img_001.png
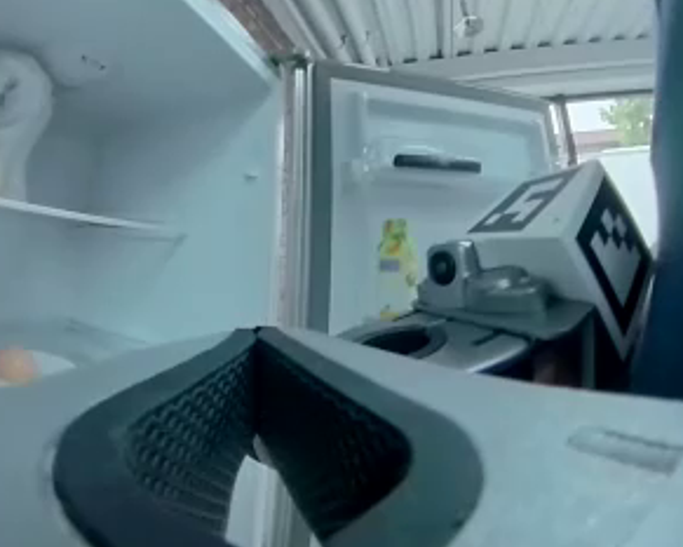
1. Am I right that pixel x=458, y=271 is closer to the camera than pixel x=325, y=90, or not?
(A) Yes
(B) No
(A)
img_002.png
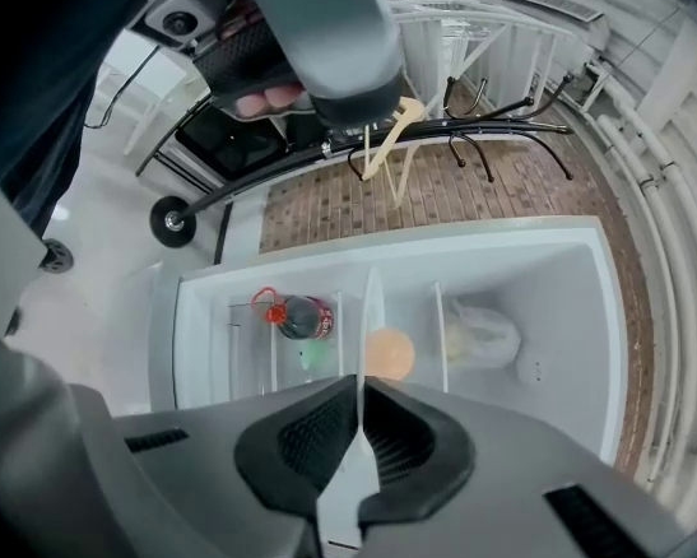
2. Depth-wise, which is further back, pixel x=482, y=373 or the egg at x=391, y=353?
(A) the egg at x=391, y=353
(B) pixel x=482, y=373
(B)
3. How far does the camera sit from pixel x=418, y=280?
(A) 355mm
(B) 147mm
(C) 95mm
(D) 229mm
(A)
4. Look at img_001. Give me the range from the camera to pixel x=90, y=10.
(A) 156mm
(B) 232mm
(B)
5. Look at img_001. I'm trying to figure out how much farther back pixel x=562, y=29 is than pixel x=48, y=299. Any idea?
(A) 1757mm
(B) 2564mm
(A)
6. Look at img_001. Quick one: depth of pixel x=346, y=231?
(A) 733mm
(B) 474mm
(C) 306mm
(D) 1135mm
(B)
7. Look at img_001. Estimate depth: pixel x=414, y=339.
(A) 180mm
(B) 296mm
(A)
